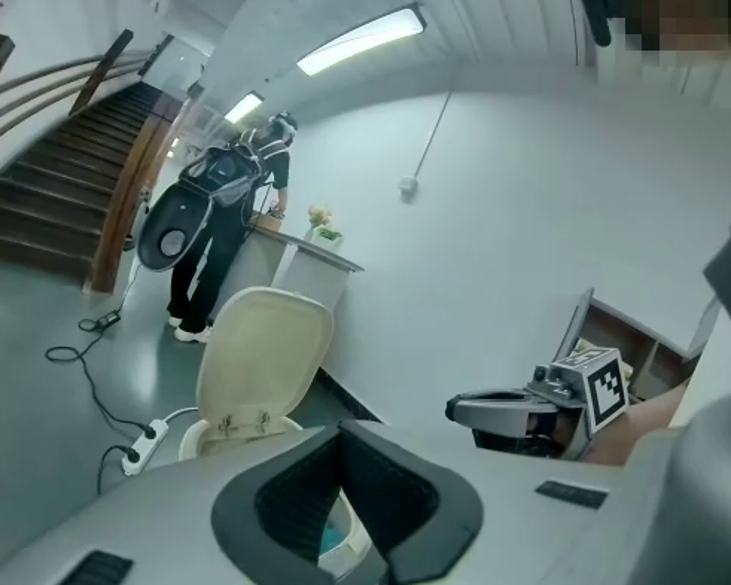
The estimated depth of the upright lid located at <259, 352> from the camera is 0.30 meters.
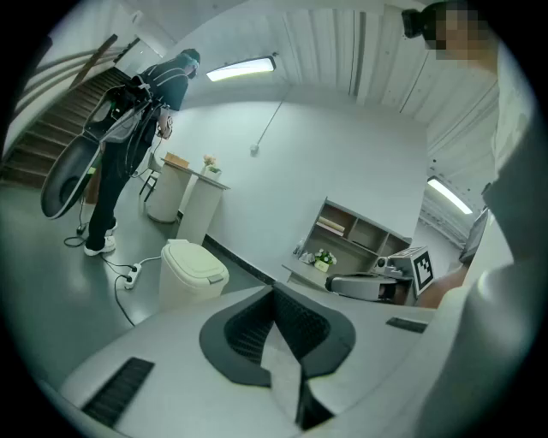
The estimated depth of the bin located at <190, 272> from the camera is 0.39 meters.
